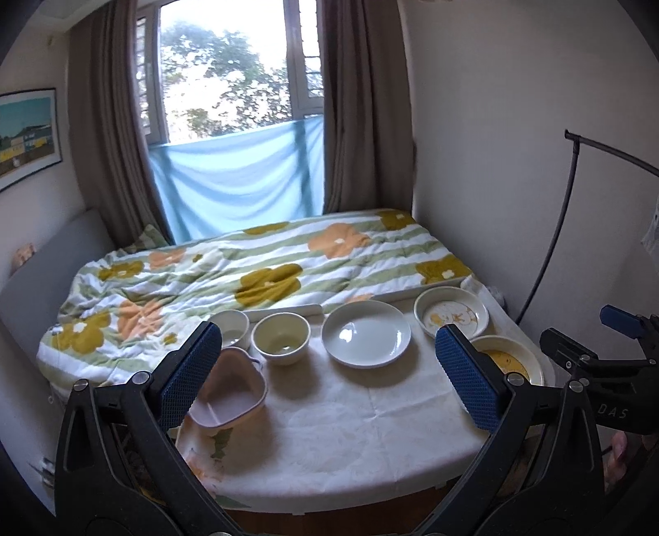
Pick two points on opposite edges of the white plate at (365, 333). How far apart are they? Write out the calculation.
True span ~ 18.8 cm
Edge pixels: (321, 339), (411, 330)
Span in the image = sqrt((411 - 321)**2 + (339 - 330)**2) = 90 px
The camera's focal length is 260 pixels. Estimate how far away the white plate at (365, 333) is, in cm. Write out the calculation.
Depth = focal length * true span / span in the image = 260 * 18.8 / 90 = 54.3 cm
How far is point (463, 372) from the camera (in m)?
0.08
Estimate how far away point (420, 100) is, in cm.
119.3
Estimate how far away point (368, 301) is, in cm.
56.5
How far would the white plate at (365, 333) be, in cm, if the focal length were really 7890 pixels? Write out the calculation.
Depth = focal length * true span / span in the image = 7890 * 18.8 / 90 = 1648.1 cm
